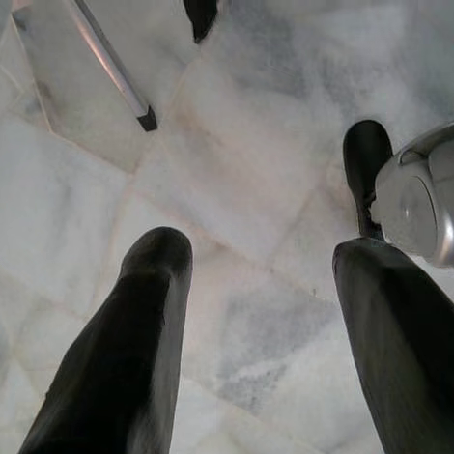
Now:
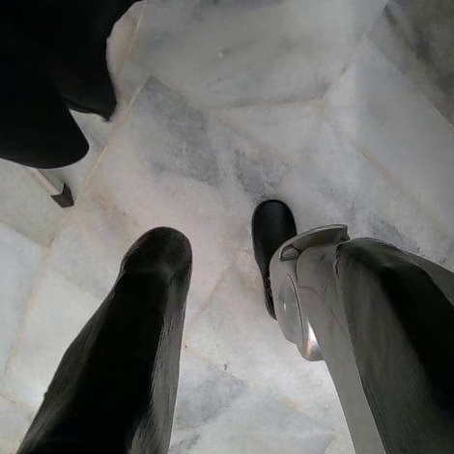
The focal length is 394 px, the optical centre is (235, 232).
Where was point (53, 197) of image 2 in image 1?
[139, 119]
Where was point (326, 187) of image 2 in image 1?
[422, 92]
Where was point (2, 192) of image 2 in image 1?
[89, 120]
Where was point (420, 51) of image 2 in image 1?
out of view
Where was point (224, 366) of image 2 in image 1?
[313, 291]
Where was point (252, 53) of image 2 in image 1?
out of view
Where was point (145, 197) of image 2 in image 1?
[229, 115]
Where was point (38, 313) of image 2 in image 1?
[124, 241]
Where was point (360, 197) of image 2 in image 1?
out of view
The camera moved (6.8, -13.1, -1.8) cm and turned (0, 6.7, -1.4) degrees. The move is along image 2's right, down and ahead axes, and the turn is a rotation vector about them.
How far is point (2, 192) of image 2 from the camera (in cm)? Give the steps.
In image 1: (89, 120)
Lens distortion: small
Corrected for the turn = (89, 120) rotated by (0, -6.7, 1.4) degrees = (37, 110)
Parallax in y = 110 − 192 = -82 px
Pixels from centre = 110 − 232 = -122 px
Depth = (focal length × move down − pixels from centre × move ahead) ÷ parallax = (394 × (-13.1) − (-122) × (-1.8)) ÷ (-82) = (-5161.4 − 219.6) ÷ (-82) = -5381 ÷ (-82) = 65.6 cm
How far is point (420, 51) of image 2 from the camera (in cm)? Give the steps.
In image 1: out of view, so can't triangulate
Depth ≈ 58.6 cm
